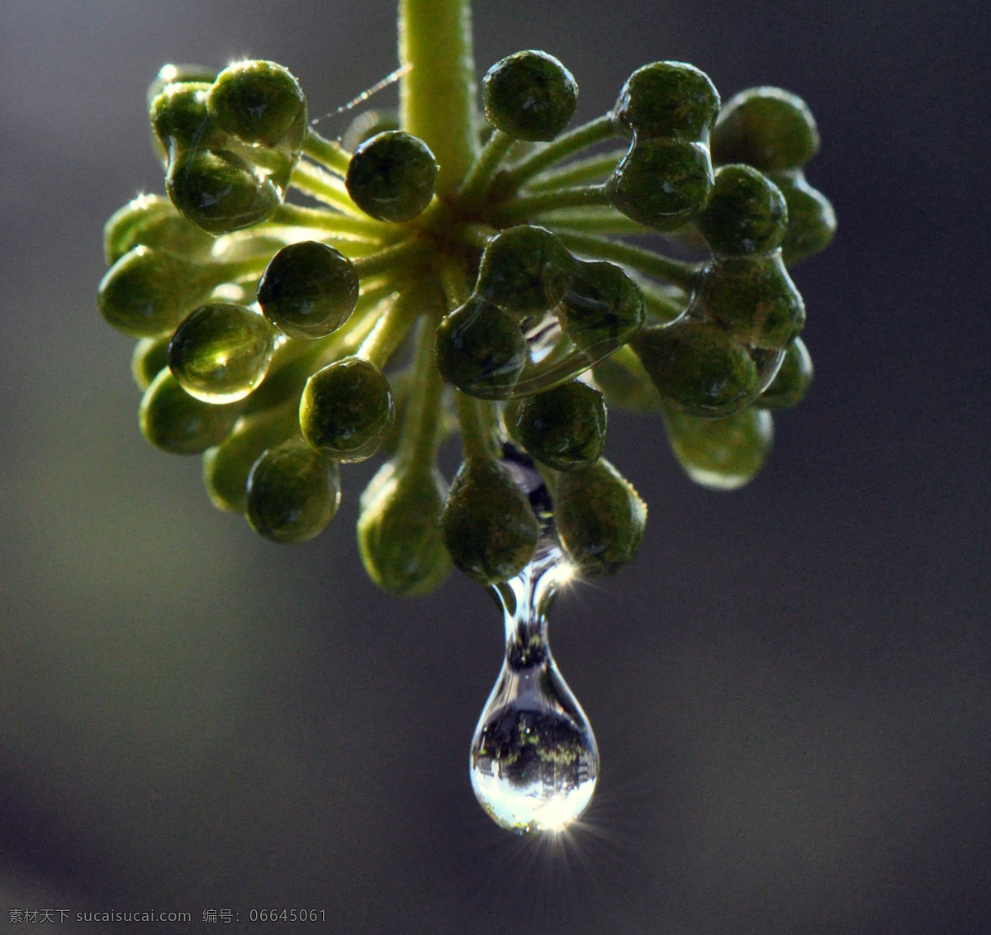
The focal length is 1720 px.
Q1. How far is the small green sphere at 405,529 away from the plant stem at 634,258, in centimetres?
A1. 1.5 cm or so.

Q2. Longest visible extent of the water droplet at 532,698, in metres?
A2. I'd put the water droplet at 532,698 at 0.015 m.

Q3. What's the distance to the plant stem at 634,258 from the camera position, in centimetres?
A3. Depth: 6.5 cm.

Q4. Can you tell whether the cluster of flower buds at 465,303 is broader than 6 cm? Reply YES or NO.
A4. NO.

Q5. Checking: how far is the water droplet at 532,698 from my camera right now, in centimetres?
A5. The depth is 6.9 cm.

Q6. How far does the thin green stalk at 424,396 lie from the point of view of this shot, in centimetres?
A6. The thin green stalk at 424,396 sits about 6.9 cm away.

